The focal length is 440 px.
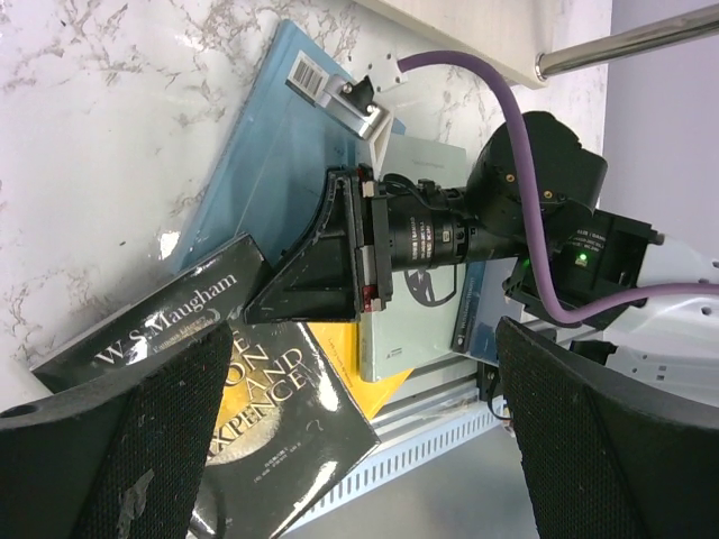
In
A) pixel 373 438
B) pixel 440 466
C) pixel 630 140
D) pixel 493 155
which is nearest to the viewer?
pixel 493 155

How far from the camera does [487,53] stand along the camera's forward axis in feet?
1.390

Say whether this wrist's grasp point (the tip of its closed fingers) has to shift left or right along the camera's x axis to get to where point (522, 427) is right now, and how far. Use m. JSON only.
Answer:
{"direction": "right", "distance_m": 0.046}

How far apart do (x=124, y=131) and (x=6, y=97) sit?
0.196ft

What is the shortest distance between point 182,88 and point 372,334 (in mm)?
237

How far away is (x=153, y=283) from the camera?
30.4 centimetres

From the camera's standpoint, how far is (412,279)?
0.412 m

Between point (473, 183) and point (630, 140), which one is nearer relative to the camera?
point (473, 183)

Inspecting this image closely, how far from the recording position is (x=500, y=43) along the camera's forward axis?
0.436 meters

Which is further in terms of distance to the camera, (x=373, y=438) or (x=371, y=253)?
(x=373, y=438)

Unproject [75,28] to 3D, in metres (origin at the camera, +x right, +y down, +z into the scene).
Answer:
(-0.175, -0.147, 0.262)

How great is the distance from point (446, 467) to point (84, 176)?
49.3 cm

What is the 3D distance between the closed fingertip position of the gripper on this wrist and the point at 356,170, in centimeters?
15.3

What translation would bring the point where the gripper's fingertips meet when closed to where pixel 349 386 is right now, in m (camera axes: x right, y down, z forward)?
(-0.012, 0.084, 0.243)

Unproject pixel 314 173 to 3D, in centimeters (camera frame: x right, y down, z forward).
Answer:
(-4.3, -8.2, 36.6)

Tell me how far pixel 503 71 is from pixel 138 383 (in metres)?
0.475

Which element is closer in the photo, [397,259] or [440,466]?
[397,259]

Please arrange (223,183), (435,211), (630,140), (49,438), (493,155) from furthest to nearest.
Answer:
(630,140) > (223,183) > (435,211) > (493,155) > (49,438)

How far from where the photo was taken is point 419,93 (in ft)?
1.501

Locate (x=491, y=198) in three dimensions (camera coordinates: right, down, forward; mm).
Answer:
(74, -43, 257)

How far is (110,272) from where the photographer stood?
11.26 inches

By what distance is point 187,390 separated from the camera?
114 mm

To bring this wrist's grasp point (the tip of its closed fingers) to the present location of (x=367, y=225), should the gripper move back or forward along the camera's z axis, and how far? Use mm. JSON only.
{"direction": "forward", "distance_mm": 131}

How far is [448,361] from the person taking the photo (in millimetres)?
532

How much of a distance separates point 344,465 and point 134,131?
30.1 centimetres

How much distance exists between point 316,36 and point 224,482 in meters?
0.363

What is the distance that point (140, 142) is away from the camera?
0.955 feet
